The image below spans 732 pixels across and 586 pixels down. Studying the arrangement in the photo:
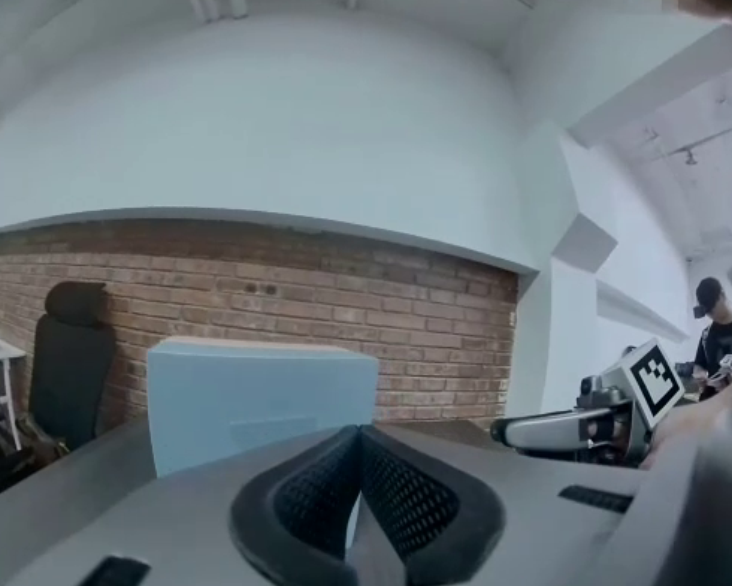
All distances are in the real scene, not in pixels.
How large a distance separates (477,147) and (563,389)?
3.756 feet

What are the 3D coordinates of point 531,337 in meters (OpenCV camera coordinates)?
(0.739, 0.183, 0.870)

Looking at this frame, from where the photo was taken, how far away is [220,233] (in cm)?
75.0

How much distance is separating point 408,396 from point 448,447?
82.7 centimetres

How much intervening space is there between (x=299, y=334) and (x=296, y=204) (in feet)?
1.439

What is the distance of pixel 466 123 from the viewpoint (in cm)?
90.3

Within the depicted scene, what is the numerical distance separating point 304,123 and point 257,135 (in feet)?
0.568

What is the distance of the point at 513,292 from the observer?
98.8 centimetres

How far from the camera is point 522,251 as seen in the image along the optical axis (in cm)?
86.3

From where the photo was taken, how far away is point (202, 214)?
664 millimetres

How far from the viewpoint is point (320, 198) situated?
70.1 cm

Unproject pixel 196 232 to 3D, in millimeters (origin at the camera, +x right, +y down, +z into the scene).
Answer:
(-640, -244, 731)

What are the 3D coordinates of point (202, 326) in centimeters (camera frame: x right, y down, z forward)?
(-59.0, 11.1, 69.8)

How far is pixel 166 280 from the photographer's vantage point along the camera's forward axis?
68.6 centimetres

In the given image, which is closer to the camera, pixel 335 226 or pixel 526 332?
pixel 335 226

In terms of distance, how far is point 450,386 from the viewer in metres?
0.860

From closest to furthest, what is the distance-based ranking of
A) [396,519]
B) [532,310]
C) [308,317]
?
[396,519], [308,317], [532,310]

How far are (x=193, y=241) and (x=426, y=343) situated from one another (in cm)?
98.7

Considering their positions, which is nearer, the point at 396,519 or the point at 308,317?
the point at 396,519

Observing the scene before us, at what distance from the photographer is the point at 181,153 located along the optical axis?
0.619 metres

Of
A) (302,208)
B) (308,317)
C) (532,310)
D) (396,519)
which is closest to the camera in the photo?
(396,519)

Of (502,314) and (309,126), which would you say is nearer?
(309,126)

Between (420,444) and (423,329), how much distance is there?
81.4 centimetres
